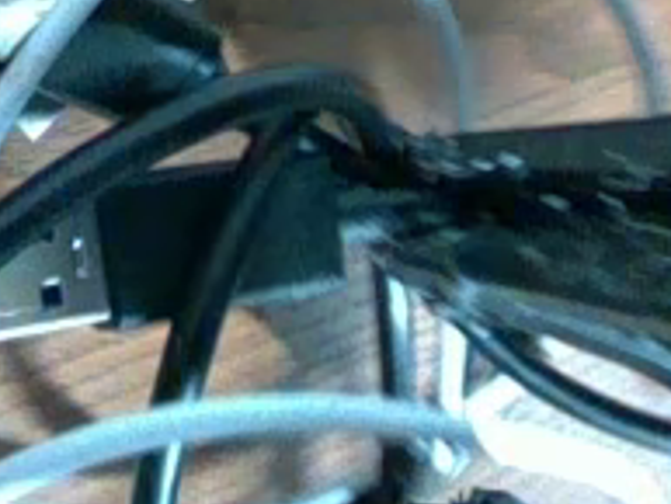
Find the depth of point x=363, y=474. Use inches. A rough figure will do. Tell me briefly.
7 inches from the camera.
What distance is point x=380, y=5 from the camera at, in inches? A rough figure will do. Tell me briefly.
Roughly 6 inches from the viewpoint.
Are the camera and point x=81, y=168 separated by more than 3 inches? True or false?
True
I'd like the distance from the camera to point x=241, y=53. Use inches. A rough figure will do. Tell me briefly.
6 inches.
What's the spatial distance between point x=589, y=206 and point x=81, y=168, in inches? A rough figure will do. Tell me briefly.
My estimate is 2 inches.
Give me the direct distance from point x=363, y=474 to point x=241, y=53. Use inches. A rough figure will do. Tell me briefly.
approx 3 inches
